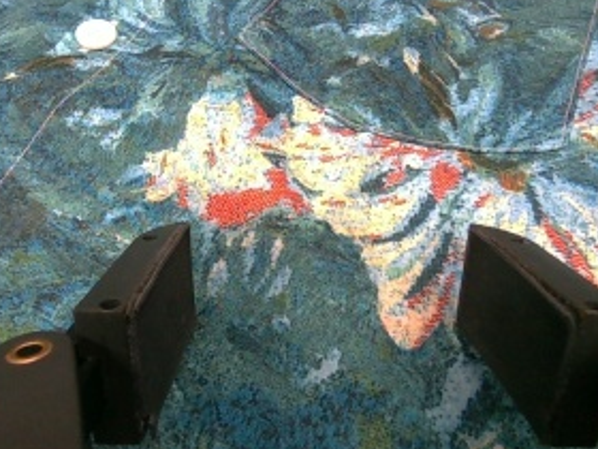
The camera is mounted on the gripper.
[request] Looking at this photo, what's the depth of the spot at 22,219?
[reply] about 11.8 cm
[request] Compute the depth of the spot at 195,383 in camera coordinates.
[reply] about 9.9 cm
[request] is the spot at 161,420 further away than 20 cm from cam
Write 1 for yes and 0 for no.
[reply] 0
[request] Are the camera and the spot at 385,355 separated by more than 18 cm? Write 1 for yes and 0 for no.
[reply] 0
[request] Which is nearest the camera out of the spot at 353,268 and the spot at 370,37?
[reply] the spot at 353,268
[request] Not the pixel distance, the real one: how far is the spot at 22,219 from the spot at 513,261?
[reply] about 11.5 cm
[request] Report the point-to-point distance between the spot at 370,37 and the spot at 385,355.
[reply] about 10.5 cm
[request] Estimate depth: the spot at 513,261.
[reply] about 7.4 cm
